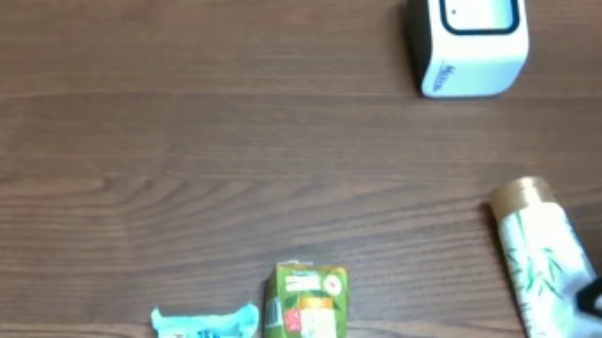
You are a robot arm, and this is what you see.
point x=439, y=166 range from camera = 51.6 centimeters
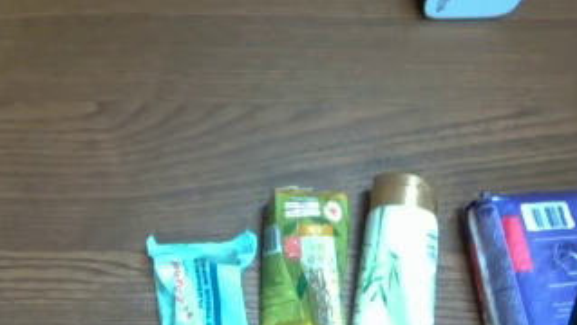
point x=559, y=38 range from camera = 54.5 centimeters
